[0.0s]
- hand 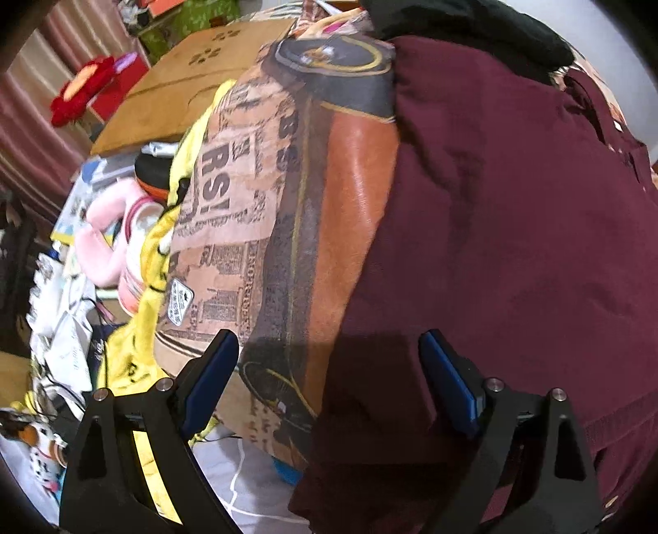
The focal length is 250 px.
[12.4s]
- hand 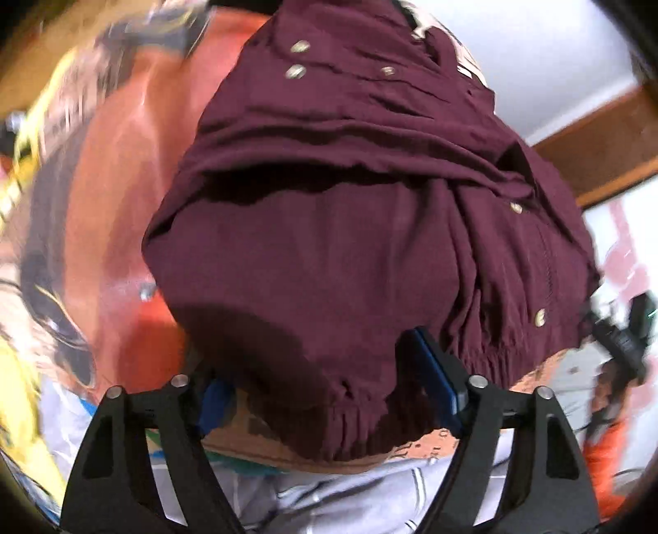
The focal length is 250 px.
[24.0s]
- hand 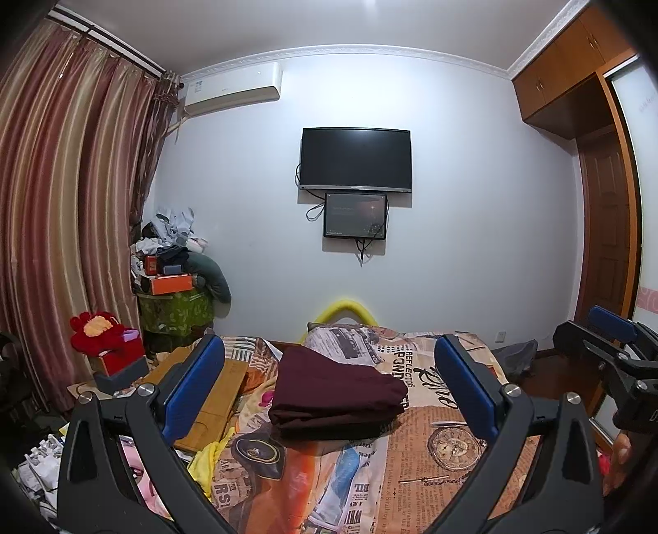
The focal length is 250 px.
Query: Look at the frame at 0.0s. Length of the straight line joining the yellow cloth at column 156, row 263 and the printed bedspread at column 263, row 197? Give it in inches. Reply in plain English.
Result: I'd say 4.8 inches.
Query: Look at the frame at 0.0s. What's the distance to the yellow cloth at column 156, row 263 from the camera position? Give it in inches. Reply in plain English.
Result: Its depth is about 7.2 inches.
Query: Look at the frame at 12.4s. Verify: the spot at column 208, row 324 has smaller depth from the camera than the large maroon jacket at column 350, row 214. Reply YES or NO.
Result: YES.
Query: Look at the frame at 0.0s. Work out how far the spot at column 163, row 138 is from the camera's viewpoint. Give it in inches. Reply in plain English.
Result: Maybe 11.2 inches.
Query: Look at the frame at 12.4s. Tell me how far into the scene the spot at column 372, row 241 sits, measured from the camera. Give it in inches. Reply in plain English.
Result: Close to 4.5 inches.
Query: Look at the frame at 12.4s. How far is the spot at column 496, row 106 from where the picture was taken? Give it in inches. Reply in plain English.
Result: Looks like 53.3 inches.
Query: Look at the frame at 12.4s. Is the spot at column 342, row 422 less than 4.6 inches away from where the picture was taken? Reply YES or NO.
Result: YES.
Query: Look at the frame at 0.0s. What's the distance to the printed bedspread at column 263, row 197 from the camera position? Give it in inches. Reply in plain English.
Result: 5.9 inches or so.
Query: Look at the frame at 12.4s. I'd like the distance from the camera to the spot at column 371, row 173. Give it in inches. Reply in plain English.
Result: Its depth is about 5.1 inches.
